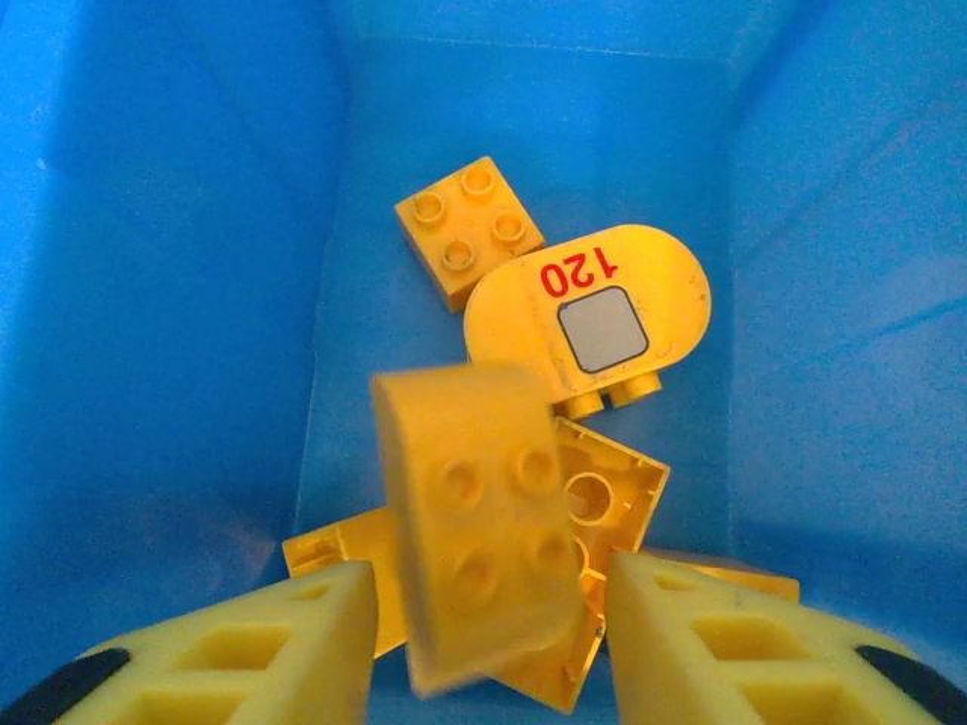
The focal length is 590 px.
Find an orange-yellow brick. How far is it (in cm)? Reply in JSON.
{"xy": [469, 225], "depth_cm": 16.6}
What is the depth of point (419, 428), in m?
0.102
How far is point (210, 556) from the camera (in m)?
0.121
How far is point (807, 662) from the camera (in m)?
0.060
